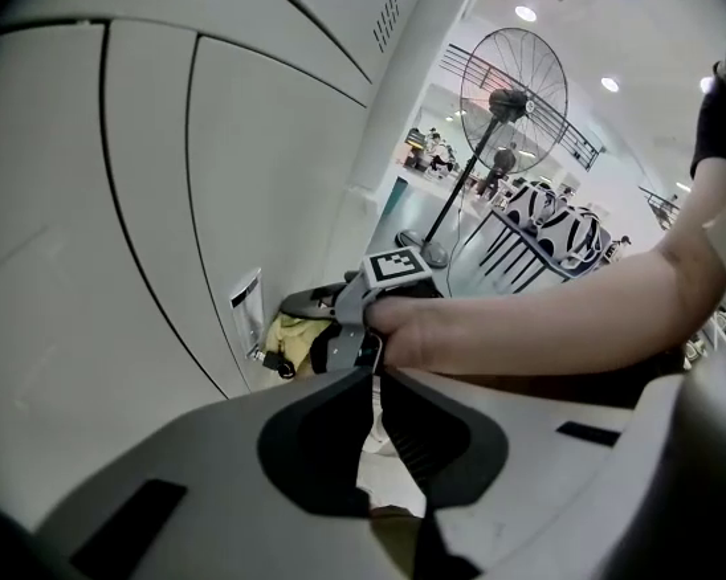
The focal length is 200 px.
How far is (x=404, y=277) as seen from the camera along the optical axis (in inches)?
7.61

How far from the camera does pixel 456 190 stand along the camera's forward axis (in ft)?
3.581

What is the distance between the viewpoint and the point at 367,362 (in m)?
0.171

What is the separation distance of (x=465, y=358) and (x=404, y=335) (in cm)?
5.4

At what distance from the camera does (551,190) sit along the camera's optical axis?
3.611ft

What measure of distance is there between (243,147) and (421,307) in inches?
6.79

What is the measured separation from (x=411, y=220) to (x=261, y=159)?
1793 mm

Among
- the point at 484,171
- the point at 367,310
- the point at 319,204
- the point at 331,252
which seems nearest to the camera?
the point at 367,310

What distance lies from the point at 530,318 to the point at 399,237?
125.4cm

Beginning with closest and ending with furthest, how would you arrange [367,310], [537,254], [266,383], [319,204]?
[367,310]
[319,204]
[266,383]
[537,254]

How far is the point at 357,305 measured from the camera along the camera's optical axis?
0.182 metres

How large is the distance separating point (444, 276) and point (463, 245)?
2.232 ft

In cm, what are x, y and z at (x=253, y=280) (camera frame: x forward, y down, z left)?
(16.1, -0.7, 9.4)

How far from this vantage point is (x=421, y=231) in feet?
5.383

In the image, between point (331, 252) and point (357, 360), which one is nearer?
point (357, 360)

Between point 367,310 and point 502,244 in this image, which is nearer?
point 367,310

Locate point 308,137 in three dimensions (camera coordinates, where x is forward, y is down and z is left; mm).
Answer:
(132, -122, 46)

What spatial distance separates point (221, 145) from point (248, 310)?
0.462ft

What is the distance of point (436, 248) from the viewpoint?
4.551 ft

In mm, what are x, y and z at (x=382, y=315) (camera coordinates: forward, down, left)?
(185, 24, -18)

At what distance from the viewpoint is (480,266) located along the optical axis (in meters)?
1.513

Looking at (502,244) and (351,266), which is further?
(502,244)

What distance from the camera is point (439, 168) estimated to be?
3.709 metres
